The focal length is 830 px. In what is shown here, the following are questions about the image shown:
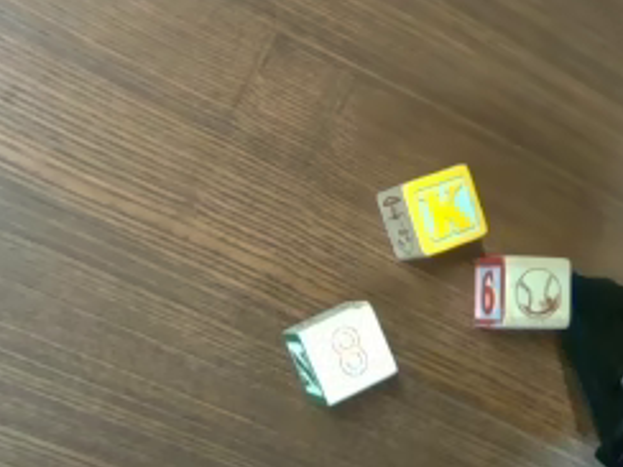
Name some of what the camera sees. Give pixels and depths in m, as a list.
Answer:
- pale cube [345, 353]: 0.304 m
- baseball cube [524, 292]: 0.328 m

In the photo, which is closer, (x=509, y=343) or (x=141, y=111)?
(x=141, y=111)

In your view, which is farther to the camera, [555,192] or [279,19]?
[555,192]

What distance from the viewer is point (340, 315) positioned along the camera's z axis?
305 mm

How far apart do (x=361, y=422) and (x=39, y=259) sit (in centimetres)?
14.0

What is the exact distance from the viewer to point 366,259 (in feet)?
1.124

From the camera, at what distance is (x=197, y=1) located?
1.099 feet

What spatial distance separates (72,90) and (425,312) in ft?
0.540

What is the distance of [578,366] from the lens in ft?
1.075

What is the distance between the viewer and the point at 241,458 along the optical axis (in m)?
0.322

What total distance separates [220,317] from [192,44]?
0.353 feet

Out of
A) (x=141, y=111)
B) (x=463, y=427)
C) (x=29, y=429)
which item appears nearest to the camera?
(x=29, y=429)

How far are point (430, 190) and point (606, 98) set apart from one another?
0.116 m

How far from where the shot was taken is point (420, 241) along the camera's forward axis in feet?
1.039

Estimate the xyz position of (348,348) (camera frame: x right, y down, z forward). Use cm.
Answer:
(1.4, 4.3, 30.5)

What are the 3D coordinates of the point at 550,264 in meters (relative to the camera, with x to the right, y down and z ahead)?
(0.097, 0.013, 0.331)

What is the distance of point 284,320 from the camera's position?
332 millimetres

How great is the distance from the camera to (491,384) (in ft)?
1.153
